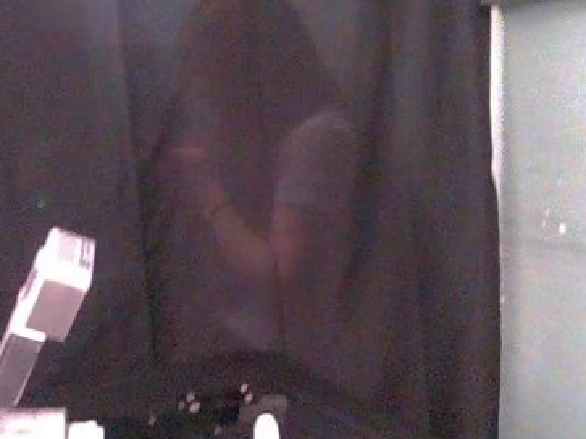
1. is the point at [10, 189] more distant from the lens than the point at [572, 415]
No.
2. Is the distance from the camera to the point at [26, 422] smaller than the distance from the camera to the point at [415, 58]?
Yes.
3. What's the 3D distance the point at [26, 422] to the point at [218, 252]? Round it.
Roughly 50 centimetres.
